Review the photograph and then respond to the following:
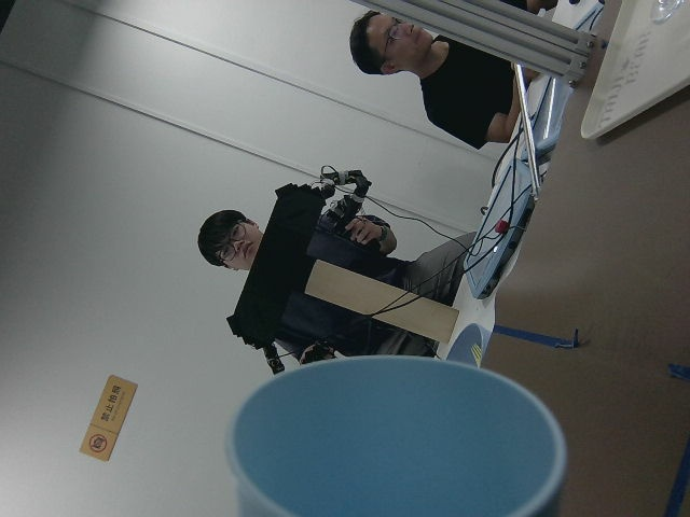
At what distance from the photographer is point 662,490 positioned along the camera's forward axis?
0.304 meters

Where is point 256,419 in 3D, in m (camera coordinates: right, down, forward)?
(-0.033, 0.059, 0.187)

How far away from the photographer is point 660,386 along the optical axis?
337 millimetres

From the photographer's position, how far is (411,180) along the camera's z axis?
106.10 inches

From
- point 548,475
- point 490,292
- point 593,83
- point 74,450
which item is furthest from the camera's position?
point 74,450

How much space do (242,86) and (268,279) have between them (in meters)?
1.767

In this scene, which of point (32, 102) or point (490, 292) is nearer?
point (490, 292)

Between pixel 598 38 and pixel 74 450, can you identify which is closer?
pixel 598 38

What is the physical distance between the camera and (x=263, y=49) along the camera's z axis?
2.724 metres

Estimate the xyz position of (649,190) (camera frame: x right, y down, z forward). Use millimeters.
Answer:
(264, -62, 435)

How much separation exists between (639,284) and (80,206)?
277.5cm

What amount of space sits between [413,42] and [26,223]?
2181 mm

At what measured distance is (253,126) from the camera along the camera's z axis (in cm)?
268.9

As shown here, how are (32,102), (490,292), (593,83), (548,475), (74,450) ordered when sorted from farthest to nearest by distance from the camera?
(32,102), (74,450), (490,292), (593,83), (548,475)

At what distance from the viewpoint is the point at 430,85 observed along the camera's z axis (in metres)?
1.762

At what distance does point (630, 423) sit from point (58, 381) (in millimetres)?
2783

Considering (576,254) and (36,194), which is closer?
(576,254)

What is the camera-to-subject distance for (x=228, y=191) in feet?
8.714

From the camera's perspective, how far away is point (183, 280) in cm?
260.4

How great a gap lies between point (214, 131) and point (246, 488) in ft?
8.963

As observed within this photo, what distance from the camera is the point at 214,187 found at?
2.655 meters

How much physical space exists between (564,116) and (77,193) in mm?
2584

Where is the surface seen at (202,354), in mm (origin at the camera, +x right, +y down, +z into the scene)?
(-734, 480, 2568)
